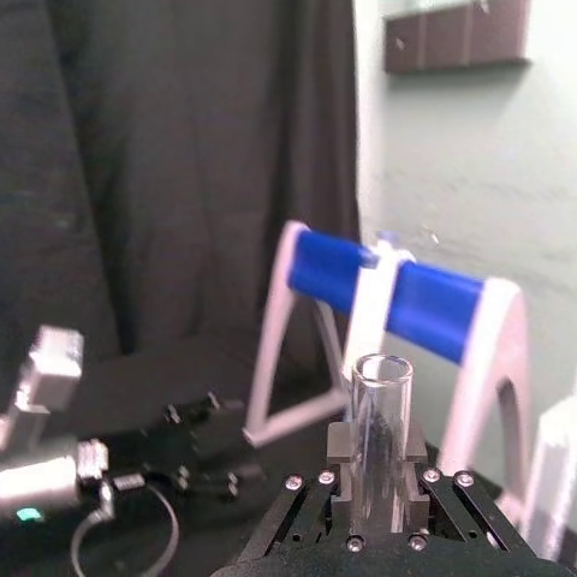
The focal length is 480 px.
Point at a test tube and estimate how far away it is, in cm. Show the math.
Pixel: (380, 375)
Opposite edges: (353, 443), (405, 445)
Size in the image = √((405 − 353)² + (445 − 443)²) = 52 px
True size ≈ 1.5 cm
Depth = focal length × true size ÷ size in the image = 480 × 1.5 ÷ 52 = 13.8 cm
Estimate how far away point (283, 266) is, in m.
0.558
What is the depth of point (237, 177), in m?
0.839
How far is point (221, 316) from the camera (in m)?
0.918
